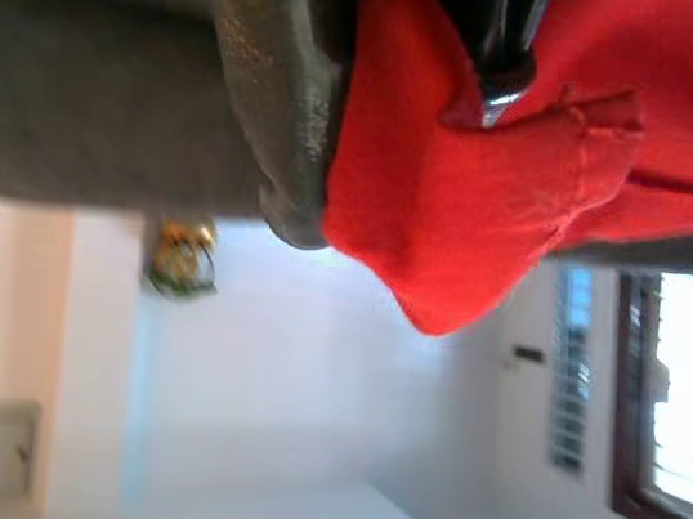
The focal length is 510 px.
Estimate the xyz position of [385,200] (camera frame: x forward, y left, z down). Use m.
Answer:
(0.060, -0.005, -0.007)

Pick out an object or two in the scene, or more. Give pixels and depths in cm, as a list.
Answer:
- cloth (486, 207): 5.7 cm

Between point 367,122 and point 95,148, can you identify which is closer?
point 367,122

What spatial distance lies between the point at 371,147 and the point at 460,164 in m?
0.01

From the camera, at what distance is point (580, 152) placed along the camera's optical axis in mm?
55

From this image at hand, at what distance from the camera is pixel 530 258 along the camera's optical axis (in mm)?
63

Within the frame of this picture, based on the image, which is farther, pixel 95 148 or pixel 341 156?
pixel 95 148

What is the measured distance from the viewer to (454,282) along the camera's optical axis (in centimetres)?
6.5

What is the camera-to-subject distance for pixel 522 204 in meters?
0.06

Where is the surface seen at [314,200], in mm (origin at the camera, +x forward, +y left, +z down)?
(66, 4, -8)

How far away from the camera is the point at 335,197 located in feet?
0.20

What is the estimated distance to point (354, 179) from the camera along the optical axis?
0.06m

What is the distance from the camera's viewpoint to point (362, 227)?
2.47 inches

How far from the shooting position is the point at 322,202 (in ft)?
0.22

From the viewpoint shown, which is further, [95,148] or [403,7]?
[95,148]

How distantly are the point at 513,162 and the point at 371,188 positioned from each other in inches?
0.63
